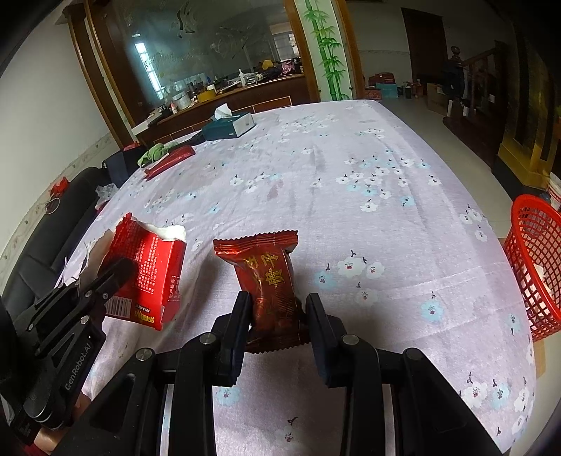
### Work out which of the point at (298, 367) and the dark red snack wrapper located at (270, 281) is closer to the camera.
The closer one is the dark red snack wrapper located at (270, 281).

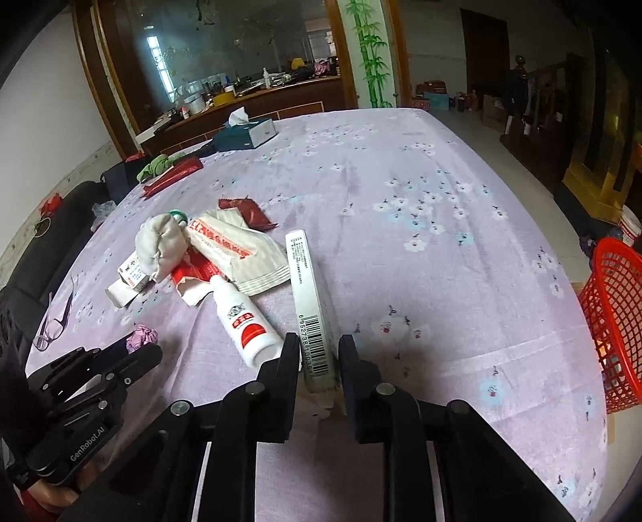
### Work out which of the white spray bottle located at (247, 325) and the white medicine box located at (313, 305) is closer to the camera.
The closer one is the white medicine box.

